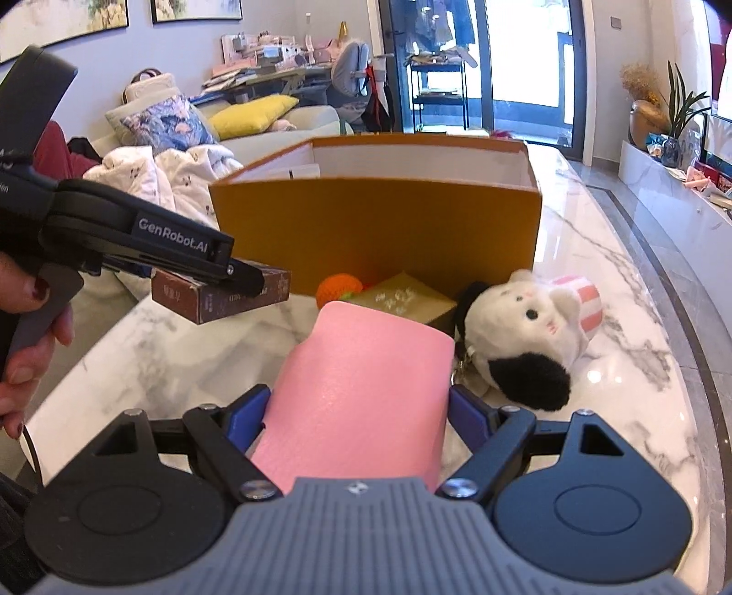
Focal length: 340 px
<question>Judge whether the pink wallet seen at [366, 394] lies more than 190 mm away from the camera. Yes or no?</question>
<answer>No.</answer>
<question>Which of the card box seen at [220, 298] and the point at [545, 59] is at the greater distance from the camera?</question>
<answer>The point at [545, 59].</answer>
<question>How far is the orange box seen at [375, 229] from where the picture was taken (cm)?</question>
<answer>25.9 cm.</answer>
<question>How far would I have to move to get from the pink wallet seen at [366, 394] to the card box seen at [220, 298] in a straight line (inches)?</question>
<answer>4.5 in.</answer>
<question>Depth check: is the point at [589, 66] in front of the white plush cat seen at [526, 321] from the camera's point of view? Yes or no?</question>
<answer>No.</answer>
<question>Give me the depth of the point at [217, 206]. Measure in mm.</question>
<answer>309 mm.</answer>
